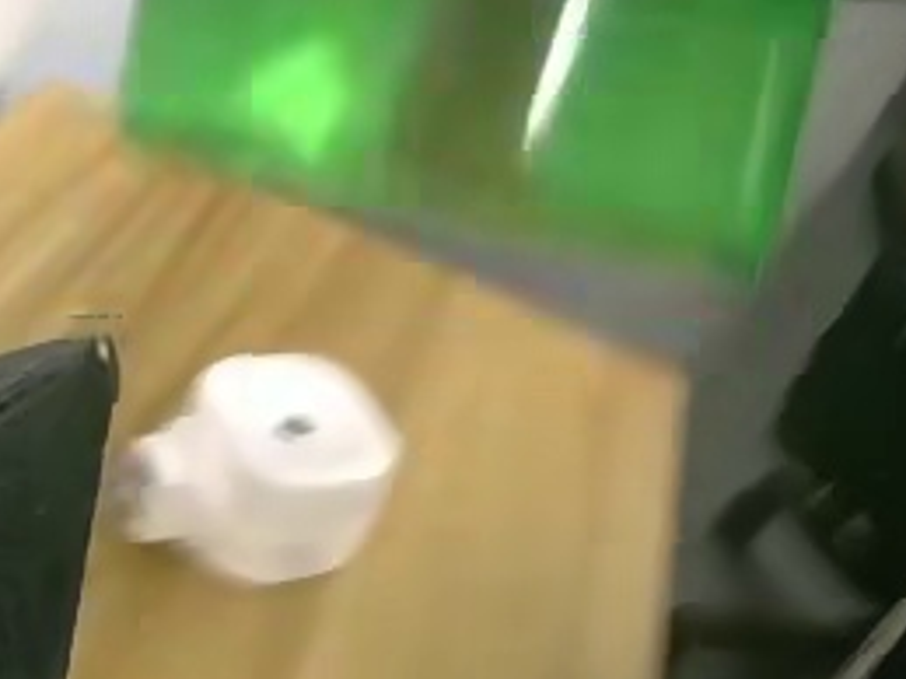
**Question:** Grasp planning: width of the white cap at (271, 481)?
**Answer:** approx. 65mm

**Question:** What depth would a depth sensor at the camera report for the white cap at (271, 481)?
**Answer:** approx. 371mm

